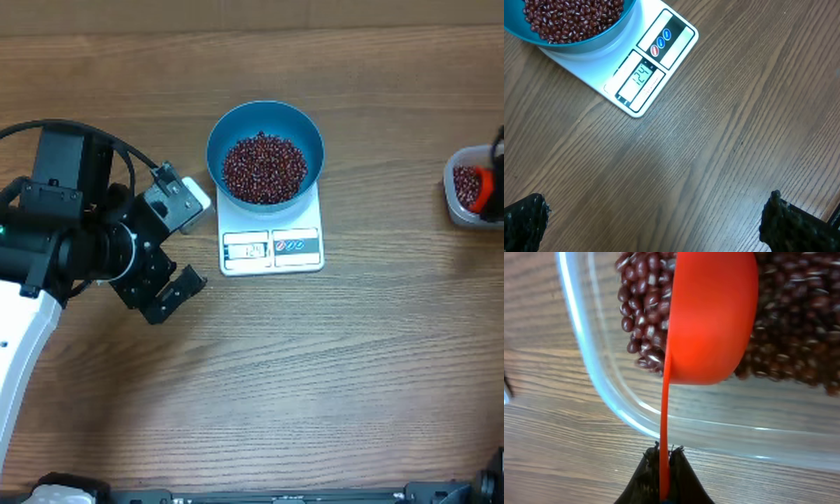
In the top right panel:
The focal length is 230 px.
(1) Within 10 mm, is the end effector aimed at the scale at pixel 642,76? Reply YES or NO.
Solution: NO
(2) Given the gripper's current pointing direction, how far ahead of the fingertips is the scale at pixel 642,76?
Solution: About 232 mm
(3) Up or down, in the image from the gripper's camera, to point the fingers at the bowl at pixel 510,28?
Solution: Up
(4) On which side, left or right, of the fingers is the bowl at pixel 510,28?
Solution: Left
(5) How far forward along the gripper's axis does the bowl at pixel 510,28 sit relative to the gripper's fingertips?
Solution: About 170 mm
